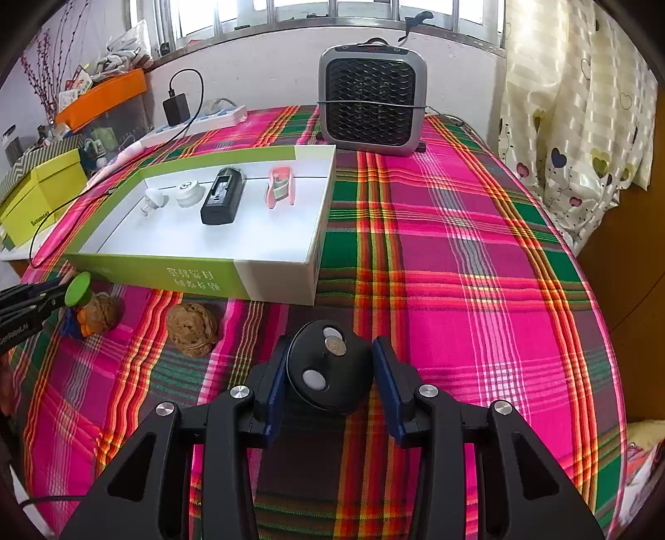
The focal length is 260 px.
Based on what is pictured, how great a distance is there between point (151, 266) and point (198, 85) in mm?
623

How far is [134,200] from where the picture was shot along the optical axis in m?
0.228

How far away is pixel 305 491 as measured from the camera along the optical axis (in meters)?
0.082

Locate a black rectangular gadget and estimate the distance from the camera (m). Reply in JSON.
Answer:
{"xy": [223, 199], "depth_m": 0.183}

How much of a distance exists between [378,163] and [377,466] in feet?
0.871

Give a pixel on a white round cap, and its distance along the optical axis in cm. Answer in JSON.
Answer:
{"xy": [190, 193], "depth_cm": 20.6}

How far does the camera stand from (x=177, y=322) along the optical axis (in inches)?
4.29

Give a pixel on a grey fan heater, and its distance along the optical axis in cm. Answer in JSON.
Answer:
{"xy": [372, 99], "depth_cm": 21.2}

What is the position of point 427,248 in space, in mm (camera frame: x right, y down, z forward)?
(69, -22, 170)

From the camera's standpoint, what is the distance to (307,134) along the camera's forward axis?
31.9cm

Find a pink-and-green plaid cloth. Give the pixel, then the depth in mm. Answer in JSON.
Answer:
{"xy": [478, 257], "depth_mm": 164}

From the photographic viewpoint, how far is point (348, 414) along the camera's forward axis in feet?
0.347

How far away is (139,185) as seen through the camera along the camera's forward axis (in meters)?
0.230

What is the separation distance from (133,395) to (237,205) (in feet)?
0.558

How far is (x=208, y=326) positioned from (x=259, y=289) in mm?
35

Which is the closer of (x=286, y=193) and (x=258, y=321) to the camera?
(x=258, y=321)

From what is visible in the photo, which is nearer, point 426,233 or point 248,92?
point 426,233

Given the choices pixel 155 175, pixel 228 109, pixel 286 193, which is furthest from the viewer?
pixel 228 109

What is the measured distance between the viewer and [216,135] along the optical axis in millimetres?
358

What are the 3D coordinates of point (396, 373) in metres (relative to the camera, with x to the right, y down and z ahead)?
(0.024, 0.035, 0.087)

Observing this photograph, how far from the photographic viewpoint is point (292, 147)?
0.687ft
